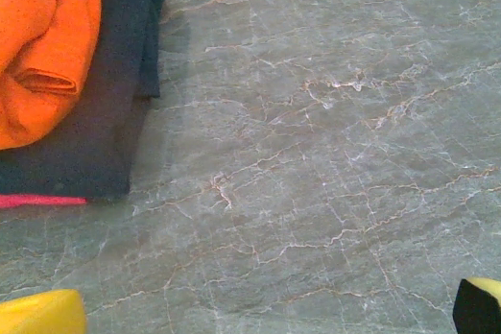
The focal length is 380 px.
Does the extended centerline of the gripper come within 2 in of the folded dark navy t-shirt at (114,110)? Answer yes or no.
No
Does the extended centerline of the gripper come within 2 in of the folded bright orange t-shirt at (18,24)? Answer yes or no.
No
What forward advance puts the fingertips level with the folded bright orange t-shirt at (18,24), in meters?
0.089 m
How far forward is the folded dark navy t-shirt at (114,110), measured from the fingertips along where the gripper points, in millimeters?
101 mm
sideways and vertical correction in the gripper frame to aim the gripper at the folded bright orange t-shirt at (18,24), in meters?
0.101 m to the left, 0.055 m up
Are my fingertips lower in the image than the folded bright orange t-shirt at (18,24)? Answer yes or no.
Yes
